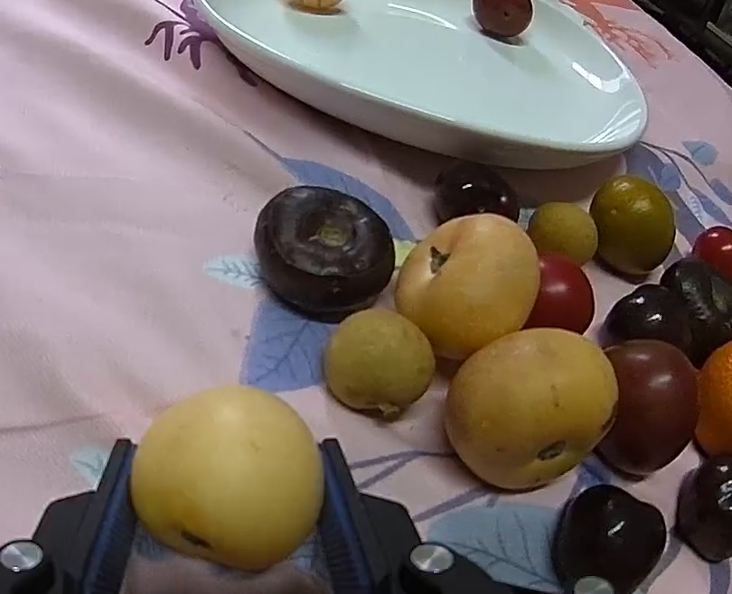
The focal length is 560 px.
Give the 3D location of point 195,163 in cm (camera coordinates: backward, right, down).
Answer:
(-19.9, -6.3, -5.1)

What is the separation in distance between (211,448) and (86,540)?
0.090 feet

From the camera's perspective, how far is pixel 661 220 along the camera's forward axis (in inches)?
8.01

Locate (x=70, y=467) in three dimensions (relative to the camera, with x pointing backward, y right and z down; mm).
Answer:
(-117, -70, 42)

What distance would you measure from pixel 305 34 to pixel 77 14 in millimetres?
139

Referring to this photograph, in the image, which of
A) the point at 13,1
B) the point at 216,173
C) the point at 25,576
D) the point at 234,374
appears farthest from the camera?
the point at 13,1

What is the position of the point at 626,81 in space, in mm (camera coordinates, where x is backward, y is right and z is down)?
(-291, 163, -125)

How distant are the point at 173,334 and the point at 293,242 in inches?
1.72

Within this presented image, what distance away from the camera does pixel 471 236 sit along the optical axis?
0.147 m

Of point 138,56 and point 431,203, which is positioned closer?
point 431,203

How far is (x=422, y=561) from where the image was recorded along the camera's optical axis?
3.11 inches

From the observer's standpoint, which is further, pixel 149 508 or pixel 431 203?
pixel 431 203

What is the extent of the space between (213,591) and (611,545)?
0.097m

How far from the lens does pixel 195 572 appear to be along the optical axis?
11.0cm

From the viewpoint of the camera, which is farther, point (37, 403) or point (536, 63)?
point (536, 63)

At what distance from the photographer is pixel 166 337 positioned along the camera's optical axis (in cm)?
14.9

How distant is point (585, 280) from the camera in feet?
0.574

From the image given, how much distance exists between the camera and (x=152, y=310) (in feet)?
0.504

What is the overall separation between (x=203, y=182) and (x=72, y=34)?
15.0 centimetres

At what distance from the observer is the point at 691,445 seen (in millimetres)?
170

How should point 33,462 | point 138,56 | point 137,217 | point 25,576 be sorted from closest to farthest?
point 25,576 < point 33,462 < point 137,217 < point 138,56

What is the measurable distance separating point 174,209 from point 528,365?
0.127 metres

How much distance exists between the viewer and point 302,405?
0.145 m
